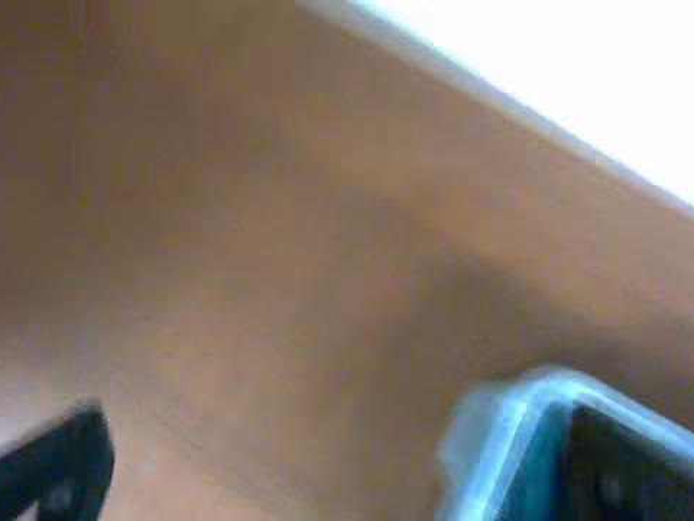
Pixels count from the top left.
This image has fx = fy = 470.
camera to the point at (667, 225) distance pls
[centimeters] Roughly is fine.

44

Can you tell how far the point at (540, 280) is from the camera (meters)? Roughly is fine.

0.42

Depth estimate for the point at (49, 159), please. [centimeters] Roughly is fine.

40

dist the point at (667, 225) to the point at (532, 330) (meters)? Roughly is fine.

0.17

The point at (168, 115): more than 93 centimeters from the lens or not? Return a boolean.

false

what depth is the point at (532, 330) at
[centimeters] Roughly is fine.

41

